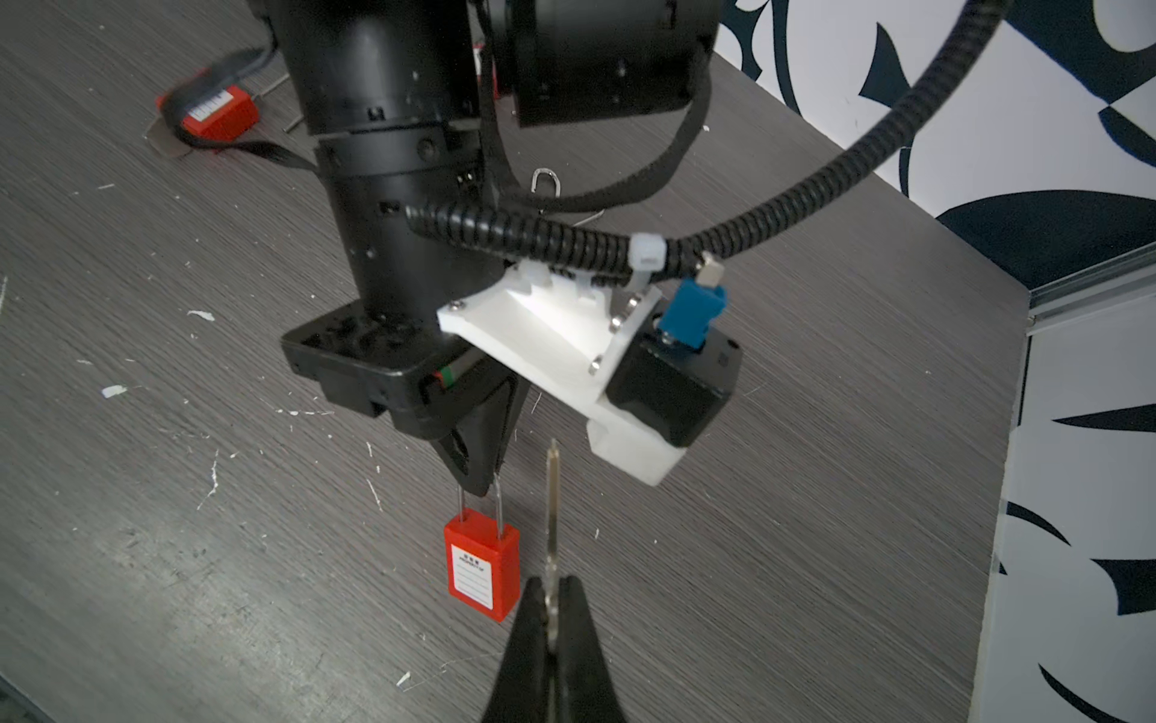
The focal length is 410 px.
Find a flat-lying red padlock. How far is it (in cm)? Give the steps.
Position in the image: (483, 563)
Endpoints: (446, 554), (518, 549)
Size in pixels = √((518 − 446)² + (554 − 549)²) = 72 px
Actual size ≈ 4.0 cm
Depth = focal length × actual size / size in pixels = 410 × 4.0 / 72 = 22.8 cm
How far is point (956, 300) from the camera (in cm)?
42.7
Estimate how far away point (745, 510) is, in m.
0.304
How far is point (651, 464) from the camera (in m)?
0.128
